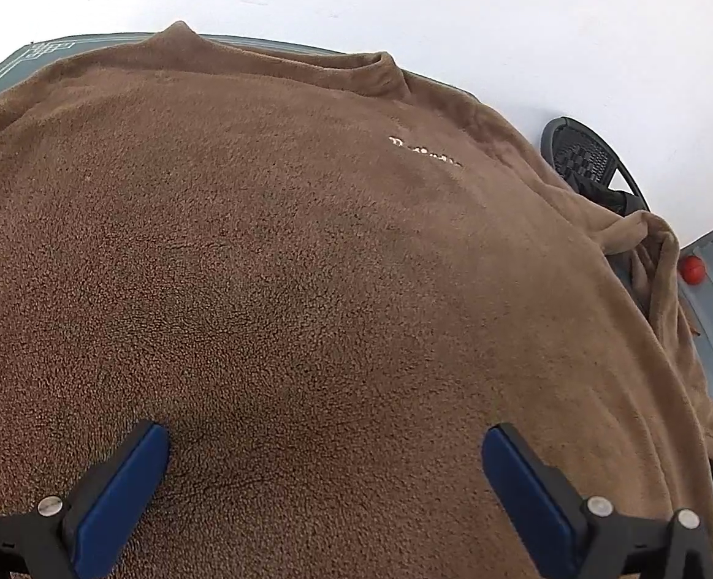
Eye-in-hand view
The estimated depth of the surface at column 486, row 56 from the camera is 598 mm.
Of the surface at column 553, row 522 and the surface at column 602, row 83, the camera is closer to the surface at column 553, row 522.
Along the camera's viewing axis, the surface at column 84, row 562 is 44 mm out.
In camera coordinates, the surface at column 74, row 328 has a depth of 112 mm.
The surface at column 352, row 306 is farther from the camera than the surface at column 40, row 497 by 95 mm.
